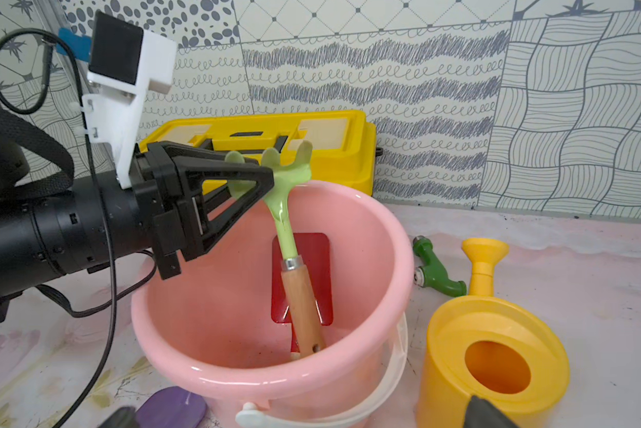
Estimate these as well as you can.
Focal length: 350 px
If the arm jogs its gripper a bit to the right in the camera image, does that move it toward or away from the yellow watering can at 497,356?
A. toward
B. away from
A. toward
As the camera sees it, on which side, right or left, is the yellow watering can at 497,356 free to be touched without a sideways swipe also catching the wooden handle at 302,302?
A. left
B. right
B. right
